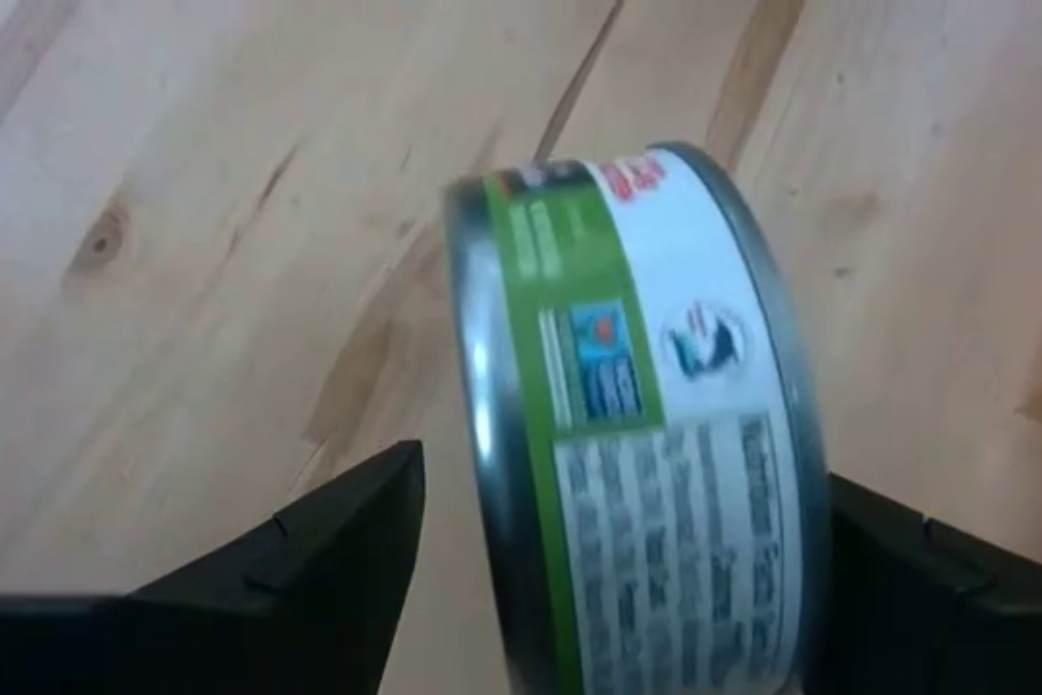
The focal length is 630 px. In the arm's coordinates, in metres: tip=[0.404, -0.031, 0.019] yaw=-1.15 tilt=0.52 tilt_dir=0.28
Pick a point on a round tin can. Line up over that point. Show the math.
Round tin can: pixel (647, 435)
Spot straight below the gripper: (583, 462)
Gap right in the image: about 0.000 m
Gap up in the image: about 0.003 m
Image right, in the arm's axes = (cos(yaw), sin(yaw)) = (cos(-1.15), sin(-1.15)) = (0.408, -0.913)
Image up, in the arm's axes = (-sin(yaw), cos(yaw)) = (0.913, 0.408)
Move = gap right * image right + gap up * image up = 0.000 * (0.408, -0.913) + 0.003 * (0.913, 0.408) = (0.003, 0.001) m
New position = tip + move = (0.404, -0.031) + (0.003, 0.001) = (0.407, -0.030) m
Length of the move = sqrt(0.003^2 + 0.001^2) = 0.003 m
Lined up already (within 0.02 m)? 0.003 < 0.02, so yes
